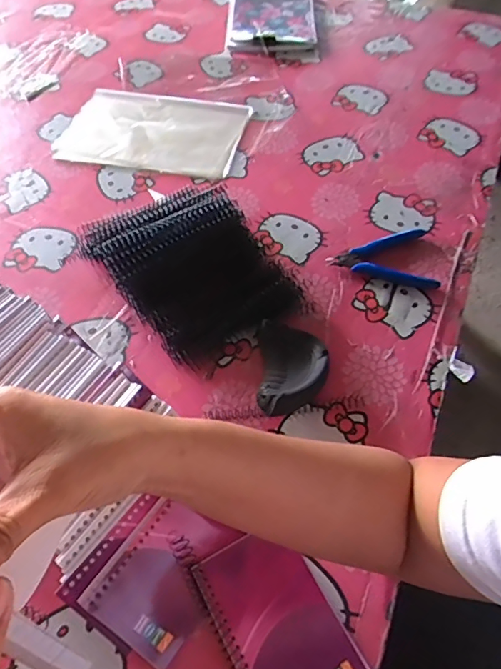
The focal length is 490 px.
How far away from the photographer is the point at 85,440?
0.704 feet

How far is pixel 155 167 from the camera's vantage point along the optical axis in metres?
0.68

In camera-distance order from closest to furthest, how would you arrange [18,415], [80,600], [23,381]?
[18,415] → [80,600] → [23,381]

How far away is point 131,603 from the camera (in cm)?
36.3

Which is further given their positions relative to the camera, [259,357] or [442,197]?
[442,197]

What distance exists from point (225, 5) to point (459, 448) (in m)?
1.39

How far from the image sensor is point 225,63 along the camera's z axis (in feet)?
2.71

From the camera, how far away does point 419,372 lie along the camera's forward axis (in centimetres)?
49.6

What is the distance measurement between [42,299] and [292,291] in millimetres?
284

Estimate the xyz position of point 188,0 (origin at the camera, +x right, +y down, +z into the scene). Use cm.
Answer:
(-12.3, -65.8, 96.4)

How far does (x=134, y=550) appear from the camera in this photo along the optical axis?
1.215ft

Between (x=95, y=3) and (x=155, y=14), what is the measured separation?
0.446 ft

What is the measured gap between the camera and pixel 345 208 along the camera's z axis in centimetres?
62.6

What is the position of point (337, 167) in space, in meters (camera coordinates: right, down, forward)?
(0.119, -0.228, 0.669)

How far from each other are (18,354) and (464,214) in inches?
21.25

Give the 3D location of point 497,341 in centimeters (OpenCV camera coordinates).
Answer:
(75.5, 2.1, 149.1)

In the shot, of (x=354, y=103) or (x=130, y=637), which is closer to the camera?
(x=130, y=637)

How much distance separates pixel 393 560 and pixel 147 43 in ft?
3.02

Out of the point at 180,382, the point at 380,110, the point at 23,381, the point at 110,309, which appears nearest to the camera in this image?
the point at 23,381

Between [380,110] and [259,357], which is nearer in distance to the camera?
[259,357]

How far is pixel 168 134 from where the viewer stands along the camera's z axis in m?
0.70

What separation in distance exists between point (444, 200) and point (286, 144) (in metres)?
0.23

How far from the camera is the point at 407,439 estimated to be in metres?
0.46
